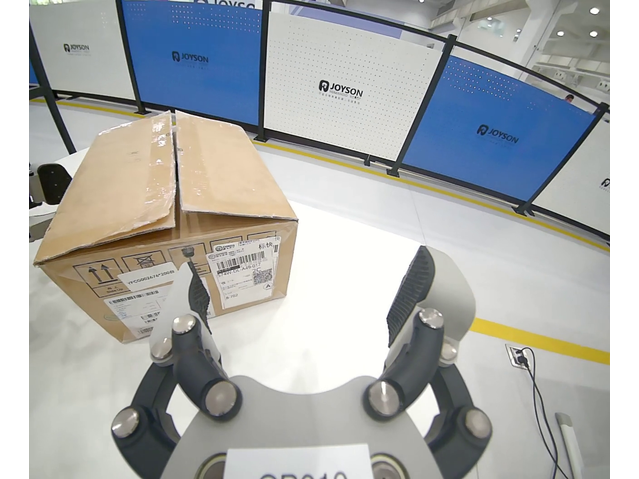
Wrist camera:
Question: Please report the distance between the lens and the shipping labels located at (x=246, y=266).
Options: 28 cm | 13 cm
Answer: 28 cm

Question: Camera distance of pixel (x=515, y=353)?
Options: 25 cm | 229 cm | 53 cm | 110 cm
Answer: 110 cm

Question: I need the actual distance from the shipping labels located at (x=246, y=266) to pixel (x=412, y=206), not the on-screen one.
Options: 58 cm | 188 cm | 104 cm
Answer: 188 cm

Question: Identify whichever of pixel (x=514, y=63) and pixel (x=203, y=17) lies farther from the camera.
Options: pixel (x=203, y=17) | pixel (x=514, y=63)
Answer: pixel (x=203, y=17)

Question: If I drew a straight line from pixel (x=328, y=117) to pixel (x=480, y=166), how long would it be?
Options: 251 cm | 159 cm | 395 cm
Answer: 159 cm

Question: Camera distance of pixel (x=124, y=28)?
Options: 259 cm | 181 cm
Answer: 181 cm

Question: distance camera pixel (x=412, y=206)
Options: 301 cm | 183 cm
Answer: 183 cm

